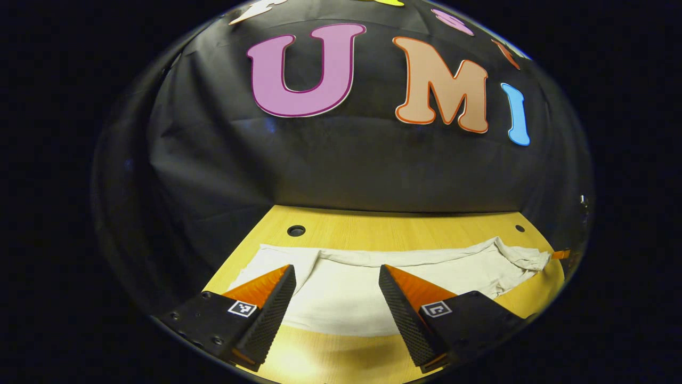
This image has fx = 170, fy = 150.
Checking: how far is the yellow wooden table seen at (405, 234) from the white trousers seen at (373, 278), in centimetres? 19 cm
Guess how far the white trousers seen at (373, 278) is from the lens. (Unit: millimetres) 311 mm
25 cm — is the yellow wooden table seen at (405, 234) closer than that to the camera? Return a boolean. false
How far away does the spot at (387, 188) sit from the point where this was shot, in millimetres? 480 mm
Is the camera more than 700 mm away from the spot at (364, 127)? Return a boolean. false
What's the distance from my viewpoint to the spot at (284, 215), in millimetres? 534 mm
